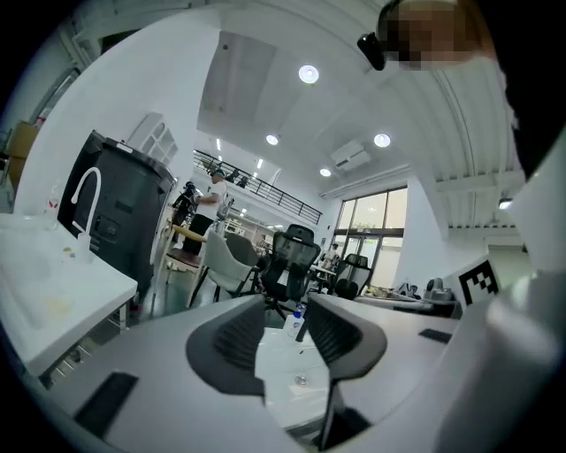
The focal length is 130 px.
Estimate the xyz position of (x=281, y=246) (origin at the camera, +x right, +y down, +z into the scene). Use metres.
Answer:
(-0.037, 0.191, 1.417)

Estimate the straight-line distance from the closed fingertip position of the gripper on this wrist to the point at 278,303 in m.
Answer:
1.701

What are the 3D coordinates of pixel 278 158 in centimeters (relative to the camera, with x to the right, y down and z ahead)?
(-35.1, -351.2, 630.0)

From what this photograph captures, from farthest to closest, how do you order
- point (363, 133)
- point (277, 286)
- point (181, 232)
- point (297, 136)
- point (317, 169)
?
point (317, 169)
point (297, 136)
point (363, 133)
point (277, 286)
point (181, 232)

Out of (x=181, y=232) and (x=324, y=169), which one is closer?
(x=181, y=232)

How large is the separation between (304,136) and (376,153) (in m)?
2.996

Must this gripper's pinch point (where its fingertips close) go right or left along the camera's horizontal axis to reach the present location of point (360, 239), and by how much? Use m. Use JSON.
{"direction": "right", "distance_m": 2.924}

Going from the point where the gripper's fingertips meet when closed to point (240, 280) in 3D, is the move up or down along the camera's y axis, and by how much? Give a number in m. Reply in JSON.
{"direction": "down", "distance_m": 0.343}

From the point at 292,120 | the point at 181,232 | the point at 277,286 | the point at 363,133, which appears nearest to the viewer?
the point at 181,232

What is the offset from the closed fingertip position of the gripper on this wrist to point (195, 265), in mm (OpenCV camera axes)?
(-794, 273, 913)

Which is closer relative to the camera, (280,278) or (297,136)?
(280,278)

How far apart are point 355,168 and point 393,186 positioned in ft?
6.359

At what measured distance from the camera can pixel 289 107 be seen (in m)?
4.057

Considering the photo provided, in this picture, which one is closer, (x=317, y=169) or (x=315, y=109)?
(x=315, y=109)

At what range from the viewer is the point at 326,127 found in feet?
14.143

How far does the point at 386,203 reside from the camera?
4.268m

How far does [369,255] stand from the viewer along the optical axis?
13.960 ft

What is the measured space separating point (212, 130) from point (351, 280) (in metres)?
8.236

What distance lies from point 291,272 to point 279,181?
5922 millimetres

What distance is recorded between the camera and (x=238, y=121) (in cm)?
516.5

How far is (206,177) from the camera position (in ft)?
16.958

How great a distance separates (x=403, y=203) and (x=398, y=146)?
2.036m

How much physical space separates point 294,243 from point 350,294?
1.064m

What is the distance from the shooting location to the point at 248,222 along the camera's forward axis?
680.3 centimetres

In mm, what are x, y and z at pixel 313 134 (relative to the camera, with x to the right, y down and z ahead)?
(1173, -3880, 4840)

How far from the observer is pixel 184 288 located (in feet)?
3.964

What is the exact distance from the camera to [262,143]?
588.5 centimetres
